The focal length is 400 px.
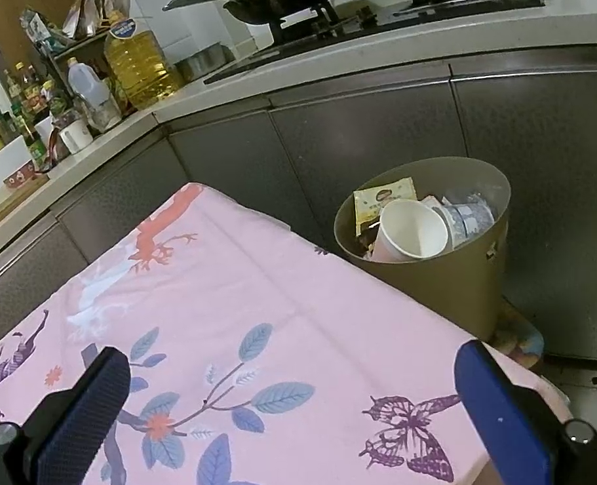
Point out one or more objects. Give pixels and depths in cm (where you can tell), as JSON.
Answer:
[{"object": "patterned cup", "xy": [467, 219], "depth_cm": 37.0}, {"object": "tan trash bin", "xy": [444, 278], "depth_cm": 37.3}, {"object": "yellow snack wrapper", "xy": [382, 196]}, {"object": "white paper cup", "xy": [411, 231], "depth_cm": 39.2}, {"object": "oil jug", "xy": [136, 59], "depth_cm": 107.5}]

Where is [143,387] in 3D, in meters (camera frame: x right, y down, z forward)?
(-0.142, 0.133, 0.332)

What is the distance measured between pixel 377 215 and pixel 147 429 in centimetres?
34.3

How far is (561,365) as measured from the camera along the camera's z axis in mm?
770

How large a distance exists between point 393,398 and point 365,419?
23 millimetres

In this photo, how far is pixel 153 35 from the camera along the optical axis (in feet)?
3.511

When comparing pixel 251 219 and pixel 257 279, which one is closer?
pixel 257 279

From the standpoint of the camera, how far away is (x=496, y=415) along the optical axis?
8.5 centimetres

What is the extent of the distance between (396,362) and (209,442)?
149 mm

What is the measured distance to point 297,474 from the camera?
0.228m

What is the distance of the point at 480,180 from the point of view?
1.504 ft

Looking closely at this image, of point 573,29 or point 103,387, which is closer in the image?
point 103,387

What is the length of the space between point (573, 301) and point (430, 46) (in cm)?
52.7

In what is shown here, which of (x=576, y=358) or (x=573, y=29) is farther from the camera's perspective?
(x=576, y=358)

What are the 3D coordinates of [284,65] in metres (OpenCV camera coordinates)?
(-0.025, -0.312, 0.663)

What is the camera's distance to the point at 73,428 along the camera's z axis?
0.075 m

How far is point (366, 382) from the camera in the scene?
0.264m

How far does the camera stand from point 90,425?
83mm
